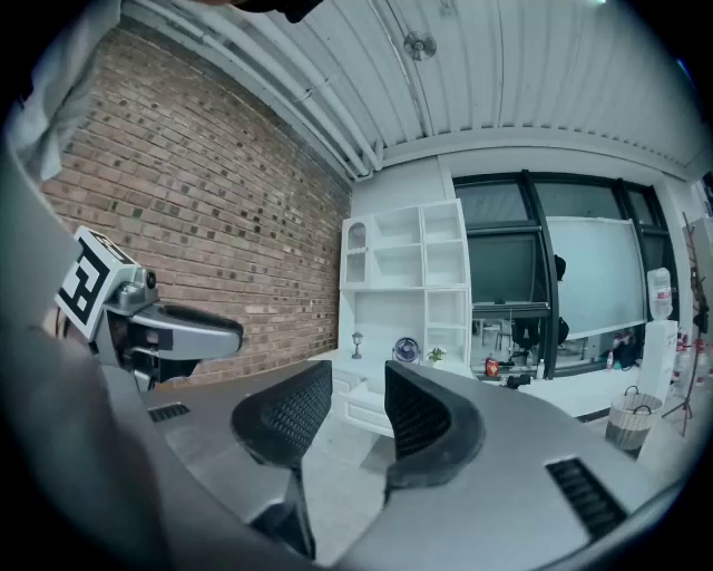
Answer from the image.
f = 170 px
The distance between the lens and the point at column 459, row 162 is 1.41 meters.
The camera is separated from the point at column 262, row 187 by 0.92 meters.
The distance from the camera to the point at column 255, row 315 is 0.89 meters.
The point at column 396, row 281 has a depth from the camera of 1.47 meters.
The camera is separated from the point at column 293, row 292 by 1.15 meters.
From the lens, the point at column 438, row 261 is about 1.31 meters away.
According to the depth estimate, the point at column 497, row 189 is 1.45 meters from the camera.
